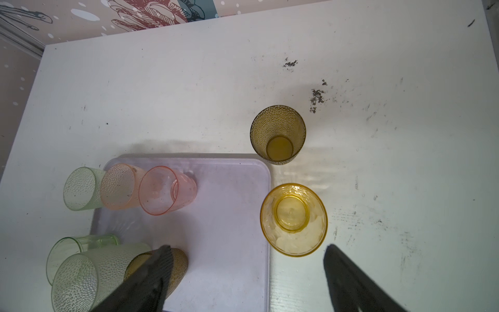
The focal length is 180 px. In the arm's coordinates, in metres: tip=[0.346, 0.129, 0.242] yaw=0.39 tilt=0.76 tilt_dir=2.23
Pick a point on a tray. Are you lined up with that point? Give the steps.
Tray: at (214, 229)
Spot straight below the gripper: (278, 218)
Offset right in the image ≈ -0.121 m
Offset up in the image ≈ -0.020 m
Image right, in the arm's axes = (cos(yaw), sin(yaw)) = (cos(0.39), sin(0.39)) = (0.925, 0.380)
Image up, in the arm's axes = (-sin(yaw), cos(yaw)) = (-0.380, 0.925)
Move = offset right · image right + offset up · image up = -0.121 · (0.925, 0.380) + (-0.020) · (-0.380, 0.925) = (-0.104, -0.064) m
Goal = tip + move = (0.346, 0.129) + (-0.104, -0.064) = (0.242, 0.065) m
Length of the move = √((-0.104)² + (-0.064)²) = 0.122 m
Lined up (within 0.02 m)? 0.122 ≥ 0.02, so no
